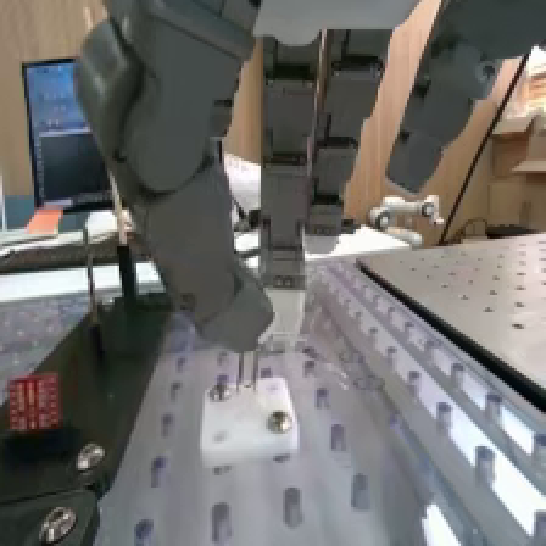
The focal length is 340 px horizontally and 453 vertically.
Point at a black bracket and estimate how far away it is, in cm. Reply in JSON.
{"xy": [115, 371], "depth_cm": 18.5}
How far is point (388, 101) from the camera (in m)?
2.522
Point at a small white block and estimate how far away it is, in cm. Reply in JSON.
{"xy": [247, 430], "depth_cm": 13.5}
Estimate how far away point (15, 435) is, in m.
0.133
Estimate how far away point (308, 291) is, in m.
0.295
